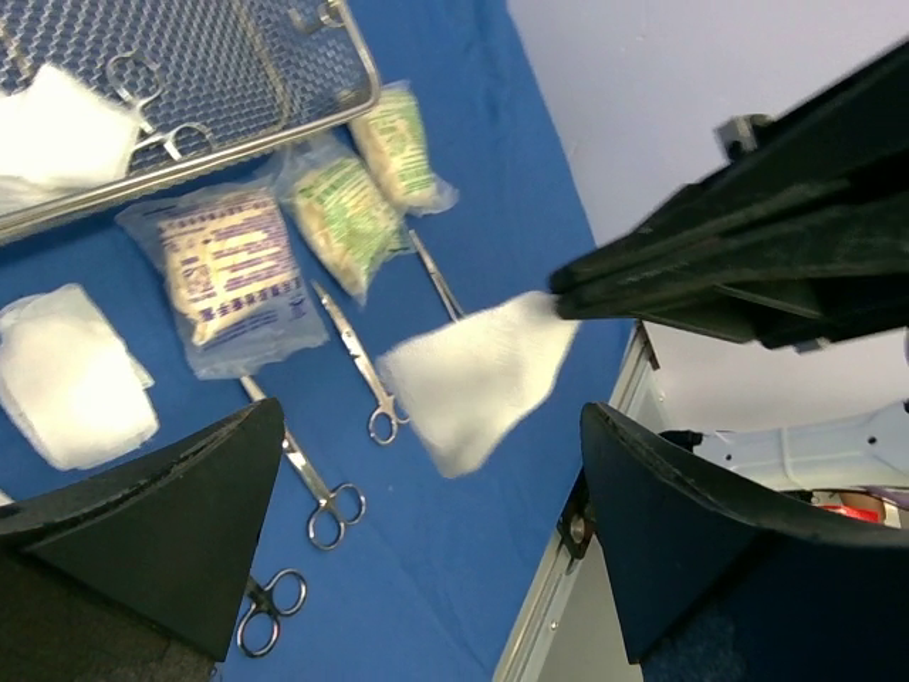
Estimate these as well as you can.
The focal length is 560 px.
(1) Project the fingertip-to-tray at column 266, row 71 vector onto the approach axis: how long is it? Tell me briefly.
Solution: About 12.4 inches along the axis.
